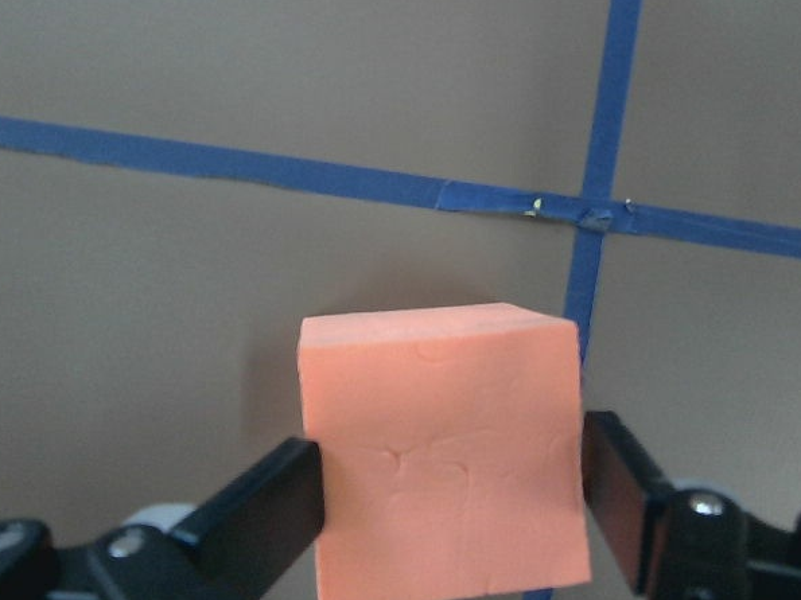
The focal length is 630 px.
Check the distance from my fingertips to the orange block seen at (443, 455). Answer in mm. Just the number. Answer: 18
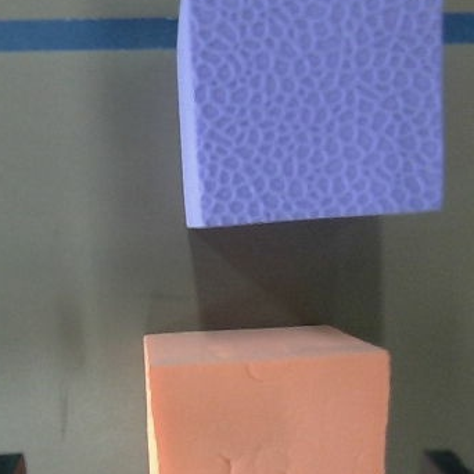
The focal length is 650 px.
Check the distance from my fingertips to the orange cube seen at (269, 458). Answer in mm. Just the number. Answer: 15
